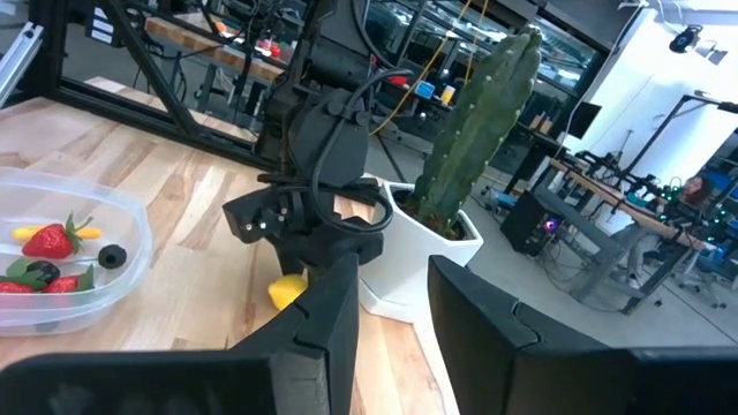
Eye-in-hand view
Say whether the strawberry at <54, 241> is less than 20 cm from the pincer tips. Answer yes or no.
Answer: No.
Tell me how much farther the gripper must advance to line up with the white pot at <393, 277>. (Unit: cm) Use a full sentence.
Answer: Only counting the approach direction, the white pot at <393, 277> is forward of the fingertip plane by 30.4 cm.
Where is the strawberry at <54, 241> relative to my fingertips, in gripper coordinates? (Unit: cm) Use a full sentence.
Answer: The fingertips will meet the strawberry at <54, 241> after a gripper-frame move of 28.2 cm left, 8.7 cm down and 19.5 cm forward.
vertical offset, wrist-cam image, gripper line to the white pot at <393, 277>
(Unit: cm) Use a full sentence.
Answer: The up/down offset of the white pot at <393, 277> from the tool axis, in the end effector's frame, is 18.7 cm down.
